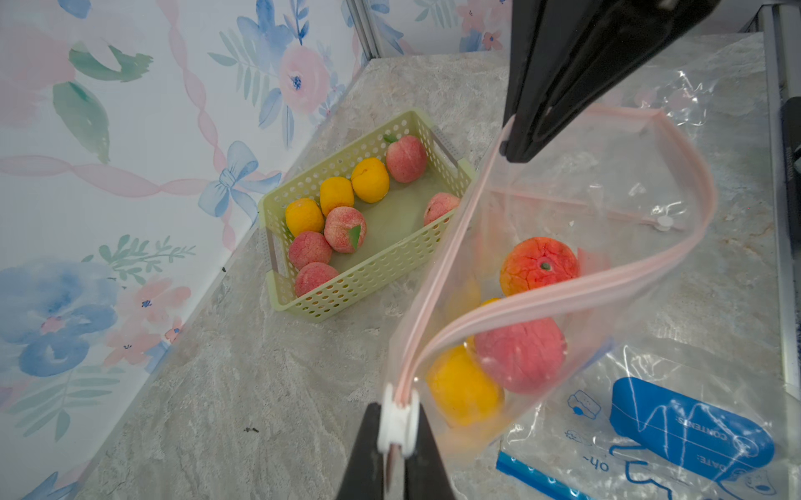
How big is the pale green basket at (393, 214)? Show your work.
Real size ≈ 29.3 cm
Edge pixels: (267, 273), (463, 158)
Apparent size = √((463 − 267)² + (273 − 158)²) = 227 px
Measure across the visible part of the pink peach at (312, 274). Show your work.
Real size ≈ 5.4 cm
Edge pixels: (294, 285), (330, 265)
Apparent size = √((330 − 294)² + (285 − 265)²) = 41 px
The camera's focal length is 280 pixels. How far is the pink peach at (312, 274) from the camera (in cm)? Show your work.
Distance = focal length × real size / apparent size = 280 × 5.4 / 41 = 36.9 cm
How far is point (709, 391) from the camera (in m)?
0.26
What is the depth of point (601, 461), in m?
0.26
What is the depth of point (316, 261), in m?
0.42
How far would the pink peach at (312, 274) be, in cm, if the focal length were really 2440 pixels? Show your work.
Distance = focal length × real size / apparent size = 2440 × 5.4 / 41 = 321.4 cm
